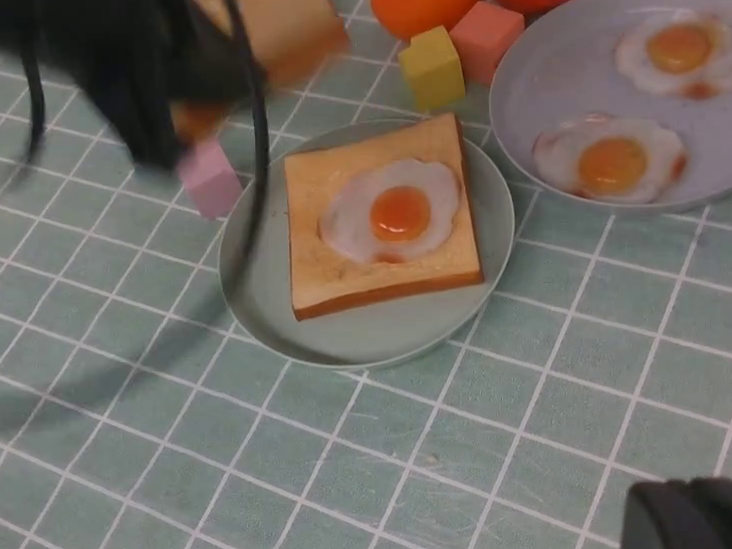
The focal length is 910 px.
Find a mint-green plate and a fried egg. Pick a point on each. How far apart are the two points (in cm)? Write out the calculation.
Mint-green plate: pixel (353, 345), depth ≈ 55.9 cm
Fried egg: pixel (399, 211), depth ≈ 56.1 cm
Gap across the image ≈ 8.8 cm
Depth gap = 56.1 − 55.9 = 0.2 cm
Straight-line distance = √(gap across the image² + depth gap²) = √(8.8² + 0.2²) = 8.8 cm
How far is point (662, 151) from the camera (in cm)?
56.3
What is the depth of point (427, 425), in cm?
52.1
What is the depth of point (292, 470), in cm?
53.1
